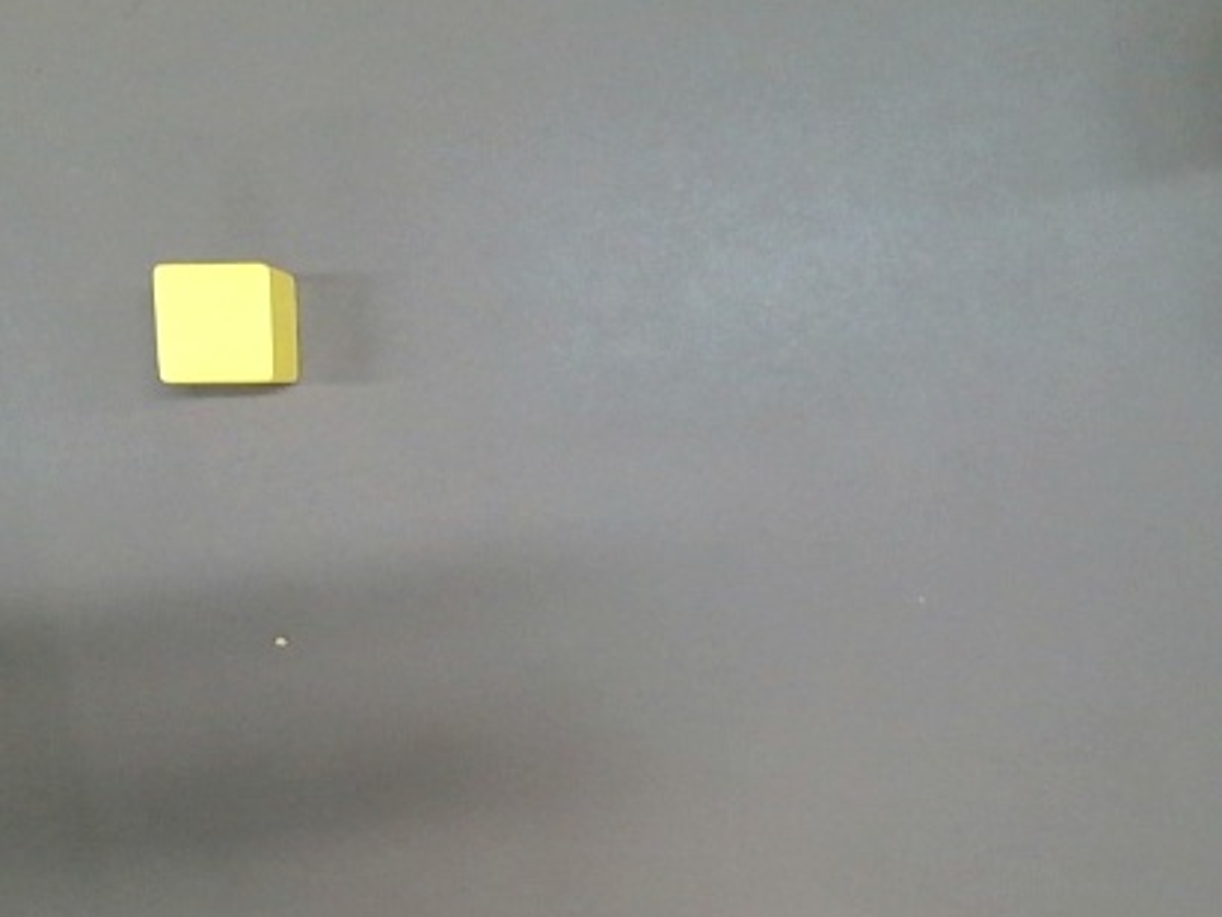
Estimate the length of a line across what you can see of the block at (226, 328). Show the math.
True size ≈ 5.2 cm
Edge pixels: (226, 262), (226, 387)
Apparent size = 387 − 262 = 125 px
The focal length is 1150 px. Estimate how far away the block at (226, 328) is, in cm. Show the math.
Depth = focal length × true size / apparent size = 1150 × 5.2 / 125 = 47.8 cm
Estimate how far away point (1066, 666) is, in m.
0.57
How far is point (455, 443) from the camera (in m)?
0.55
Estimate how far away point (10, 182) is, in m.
0.53
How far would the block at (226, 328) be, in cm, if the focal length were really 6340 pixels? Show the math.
Depth = focal length × true size / apparent size = 6340 × 5.2 / 125 = 263.7 cm
